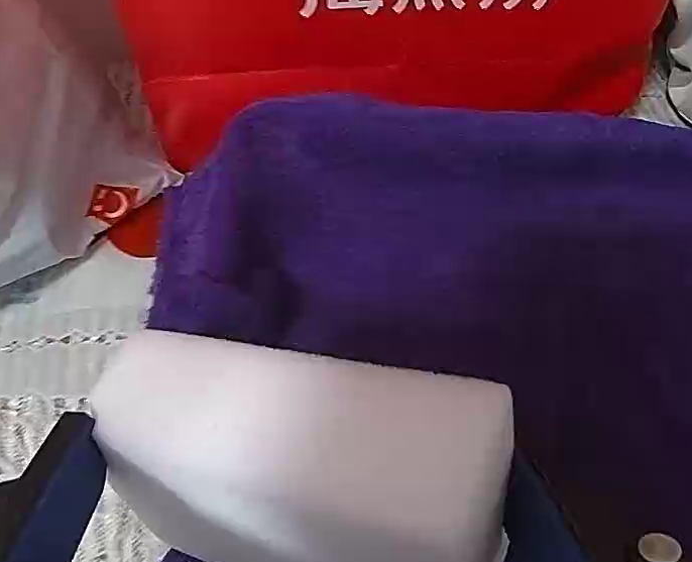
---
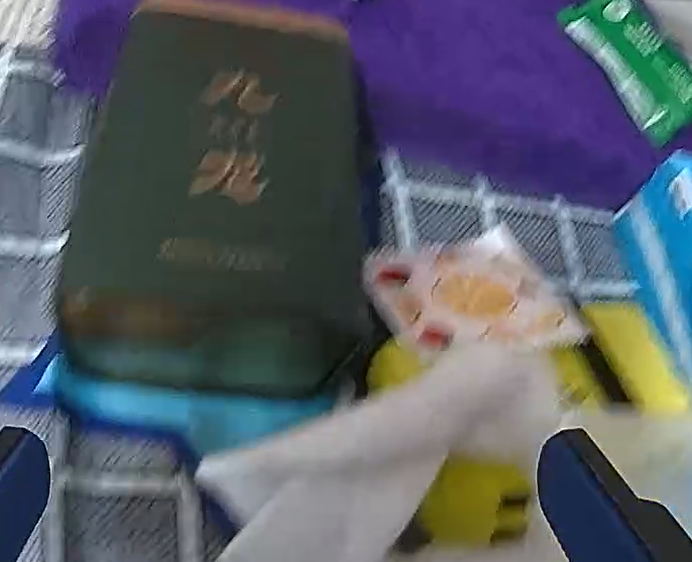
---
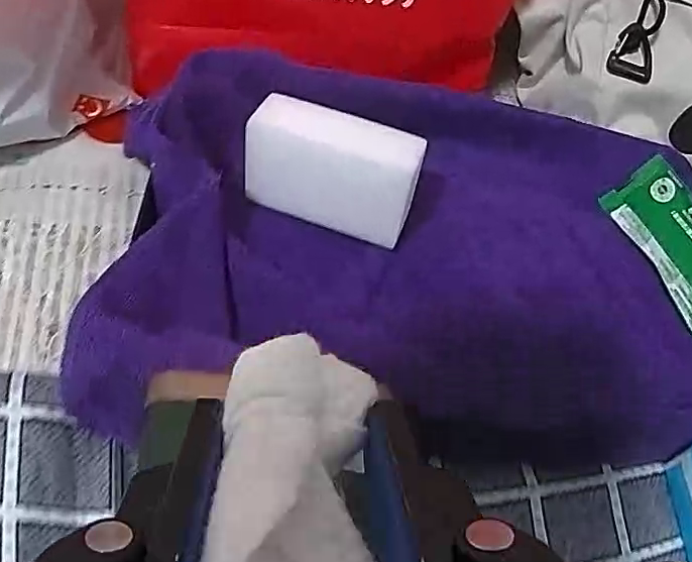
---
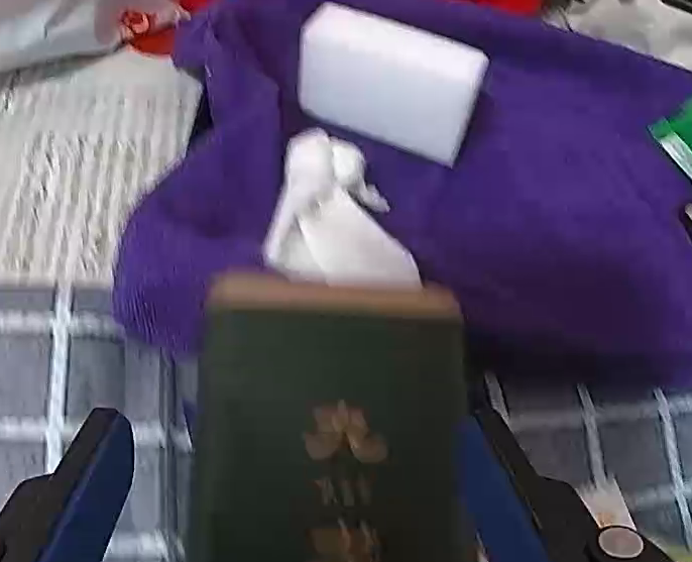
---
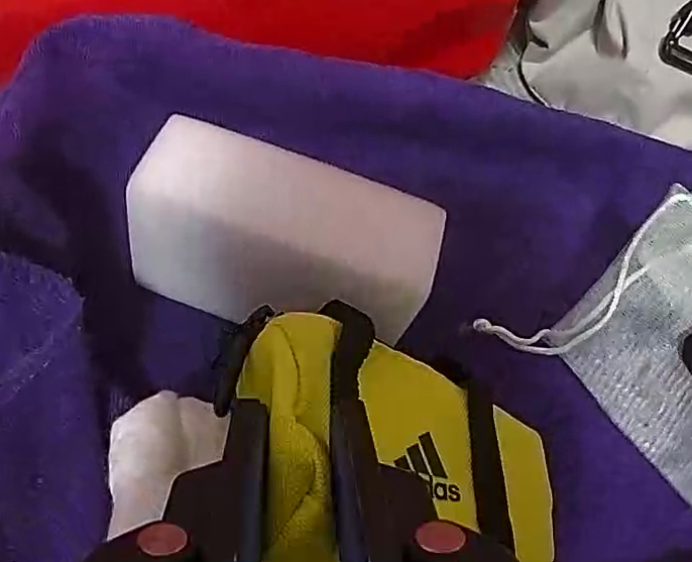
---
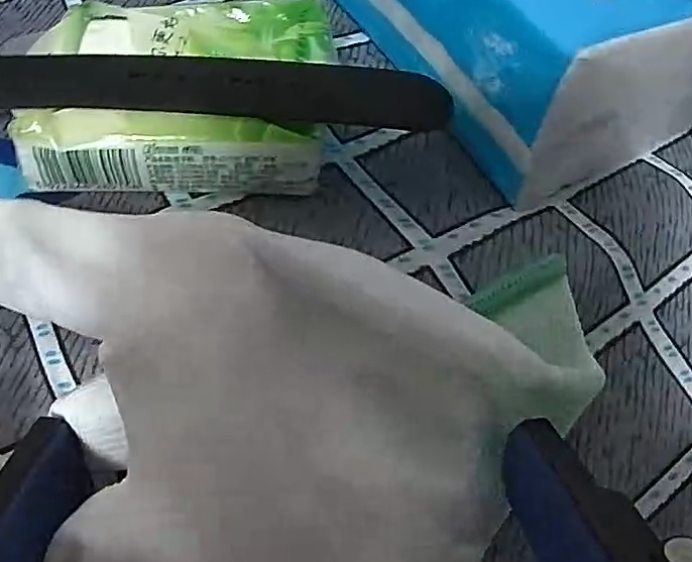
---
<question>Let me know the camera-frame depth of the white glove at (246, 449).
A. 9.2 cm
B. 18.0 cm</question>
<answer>A</answer>
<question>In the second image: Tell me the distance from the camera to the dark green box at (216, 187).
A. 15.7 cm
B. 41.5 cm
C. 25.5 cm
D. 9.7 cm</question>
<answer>A</answer>
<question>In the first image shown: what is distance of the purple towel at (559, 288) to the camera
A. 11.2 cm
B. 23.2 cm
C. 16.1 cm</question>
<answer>B</answer>
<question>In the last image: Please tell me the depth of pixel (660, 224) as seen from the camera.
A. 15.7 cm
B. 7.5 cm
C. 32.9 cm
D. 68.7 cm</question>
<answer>A</answer>
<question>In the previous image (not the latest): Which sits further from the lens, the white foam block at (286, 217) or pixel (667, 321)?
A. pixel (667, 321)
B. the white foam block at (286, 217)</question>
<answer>A</answer>
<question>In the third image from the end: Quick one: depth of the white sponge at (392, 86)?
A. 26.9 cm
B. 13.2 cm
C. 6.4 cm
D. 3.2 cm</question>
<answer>A</answer>
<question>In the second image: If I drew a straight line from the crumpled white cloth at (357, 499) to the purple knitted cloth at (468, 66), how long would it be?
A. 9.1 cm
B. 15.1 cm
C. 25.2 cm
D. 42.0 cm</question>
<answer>C</answer>
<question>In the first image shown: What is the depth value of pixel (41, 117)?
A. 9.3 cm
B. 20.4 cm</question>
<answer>B</answer>
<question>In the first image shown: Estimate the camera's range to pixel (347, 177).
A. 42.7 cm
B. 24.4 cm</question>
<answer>B</answer>
